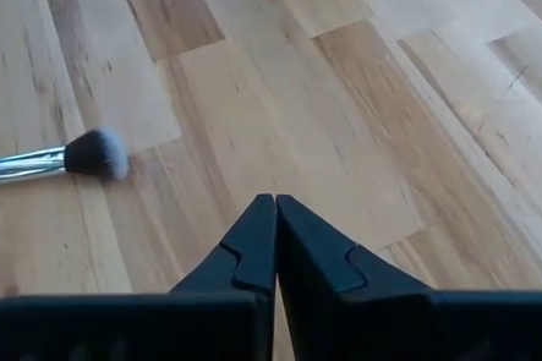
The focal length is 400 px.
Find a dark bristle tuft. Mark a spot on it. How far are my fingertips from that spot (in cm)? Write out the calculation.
Where the fingertips would meet: pixel (282, 209), depth ~ 10.9 cm
Dark bristle tuft: pixel (94, 153), depth ~ 17.7 cm
Ahead = object depth - fingertip depth = 17.7 - 10.9 = 6.8 cm
Right of the fingertips ~ -7.8 cm
Down from the fingertips ~ -1.3 cm
Total distance = sqrt(ahead**2 + right**2 + down**2) = sqrt(6.8**2 + (-7.8)**2 + (-1.3)**2) = 10.4 cm
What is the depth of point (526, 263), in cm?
16.6
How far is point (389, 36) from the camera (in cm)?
22.6
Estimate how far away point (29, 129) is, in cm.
19.5
